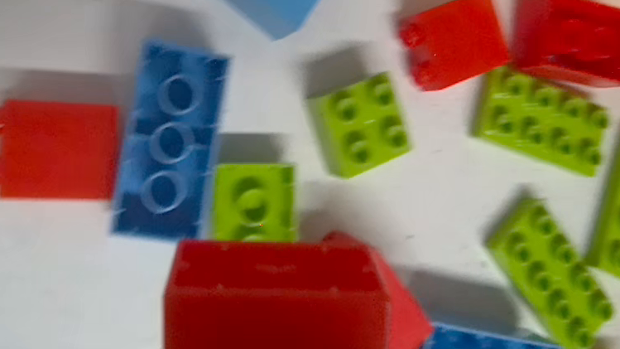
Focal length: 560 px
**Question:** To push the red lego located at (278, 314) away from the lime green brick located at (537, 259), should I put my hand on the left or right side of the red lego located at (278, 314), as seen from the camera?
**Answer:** Right

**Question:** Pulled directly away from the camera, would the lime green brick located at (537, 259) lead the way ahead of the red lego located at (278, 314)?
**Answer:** Yes

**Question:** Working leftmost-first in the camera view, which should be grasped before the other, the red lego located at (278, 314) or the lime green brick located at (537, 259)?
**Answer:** The red lego

